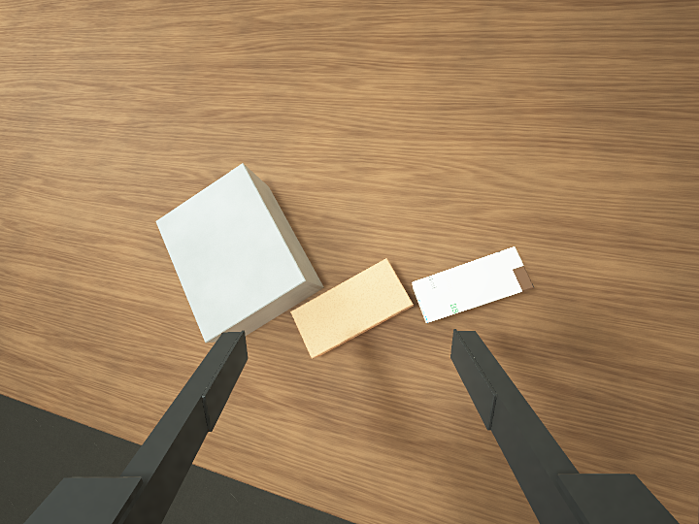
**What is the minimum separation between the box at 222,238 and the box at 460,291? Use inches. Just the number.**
3.5

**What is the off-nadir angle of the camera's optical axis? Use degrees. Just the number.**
16

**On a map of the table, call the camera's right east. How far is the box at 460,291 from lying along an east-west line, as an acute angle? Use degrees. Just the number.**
18

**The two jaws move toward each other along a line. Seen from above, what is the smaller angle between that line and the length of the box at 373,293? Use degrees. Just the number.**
27

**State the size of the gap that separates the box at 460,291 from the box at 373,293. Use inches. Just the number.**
0.2

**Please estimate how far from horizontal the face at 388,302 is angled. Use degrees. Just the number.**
0

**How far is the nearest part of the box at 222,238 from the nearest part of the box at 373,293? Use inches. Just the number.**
0.4

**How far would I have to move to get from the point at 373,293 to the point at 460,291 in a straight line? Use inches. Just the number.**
2.9

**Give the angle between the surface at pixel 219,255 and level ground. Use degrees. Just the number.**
0

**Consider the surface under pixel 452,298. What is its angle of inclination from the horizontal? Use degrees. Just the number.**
0

